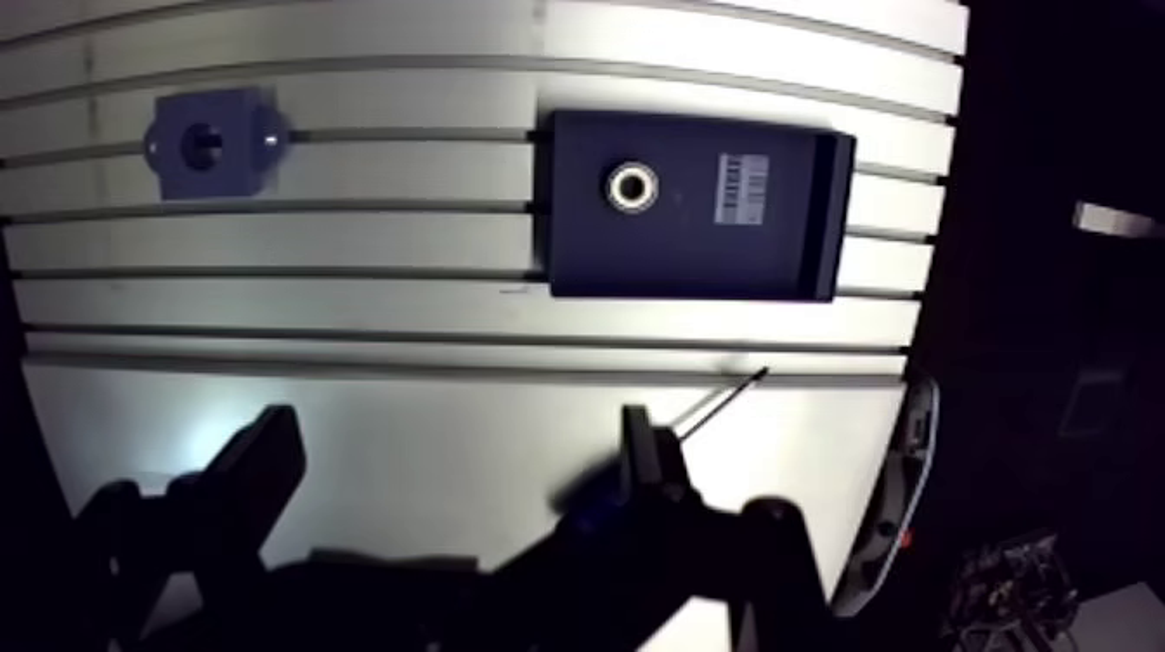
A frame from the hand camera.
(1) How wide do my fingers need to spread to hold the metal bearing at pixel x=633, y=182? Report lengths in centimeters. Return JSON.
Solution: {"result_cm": 3.4}
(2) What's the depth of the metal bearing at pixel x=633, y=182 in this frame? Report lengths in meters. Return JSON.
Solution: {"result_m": 0.442}
